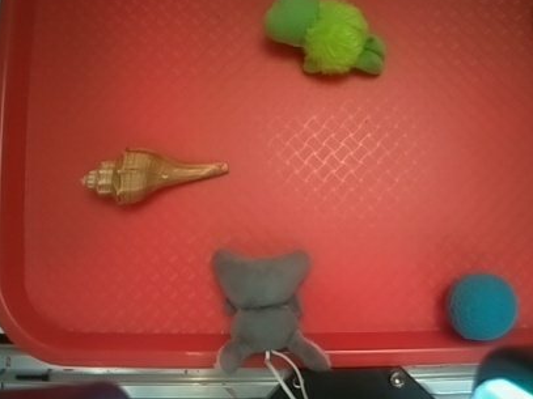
To touch the grey plush bunny and then the shell, should the gripper travel to the right or left?

Left.

The blue ball would end up on which side, right or left, if the picture were turned through 180°?

Left.

If the blue ball tows the shell behind it, which way is the pair heading in the image, right or left?

Right.

Suppose someone pokes the red tray located at (493,76) so it slides right in the picture; does it go away from the centre or toward the centre of the frame?

Away from the centre.

